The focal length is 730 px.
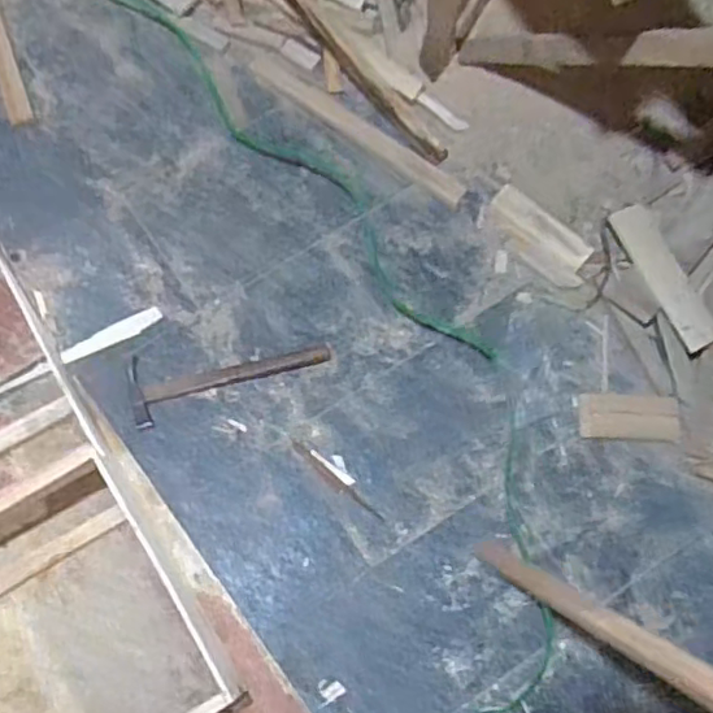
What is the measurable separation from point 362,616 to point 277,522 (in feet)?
0.777

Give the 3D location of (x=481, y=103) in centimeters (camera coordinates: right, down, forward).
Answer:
(26.8, -52.6, 168.6)

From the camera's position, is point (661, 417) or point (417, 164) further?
point (417, 164)

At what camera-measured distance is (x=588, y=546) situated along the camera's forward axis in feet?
4.476

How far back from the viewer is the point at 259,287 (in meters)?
1.541

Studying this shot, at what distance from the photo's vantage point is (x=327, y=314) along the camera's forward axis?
60.16 inches

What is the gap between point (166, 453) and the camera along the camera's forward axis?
4.528 ft

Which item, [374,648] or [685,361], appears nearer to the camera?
[374,648]

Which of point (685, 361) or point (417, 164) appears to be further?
point (417, 164)

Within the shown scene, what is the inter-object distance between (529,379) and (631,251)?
0.341 m

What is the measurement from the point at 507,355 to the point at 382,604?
53.6 cm

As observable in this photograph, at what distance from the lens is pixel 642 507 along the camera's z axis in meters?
1.399

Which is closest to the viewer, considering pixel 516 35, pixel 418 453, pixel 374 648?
pixel 374 648

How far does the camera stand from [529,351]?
1.478 m

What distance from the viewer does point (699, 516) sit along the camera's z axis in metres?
1.395

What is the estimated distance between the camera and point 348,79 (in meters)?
1.735

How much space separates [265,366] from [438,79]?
74.2 cm

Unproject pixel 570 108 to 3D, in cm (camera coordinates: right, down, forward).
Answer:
(44.6, -50.0, 163.5)

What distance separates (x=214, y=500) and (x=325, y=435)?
24.6 cm

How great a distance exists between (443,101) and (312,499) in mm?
920

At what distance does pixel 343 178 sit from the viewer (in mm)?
1661

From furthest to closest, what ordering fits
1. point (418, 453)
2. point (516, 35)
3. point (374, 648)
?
point (516, 35) > point (418, 453) > point (374, 648)

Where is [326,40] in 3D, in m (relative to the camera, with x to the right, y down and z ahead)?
(-0.064, -0.672, 1.742)
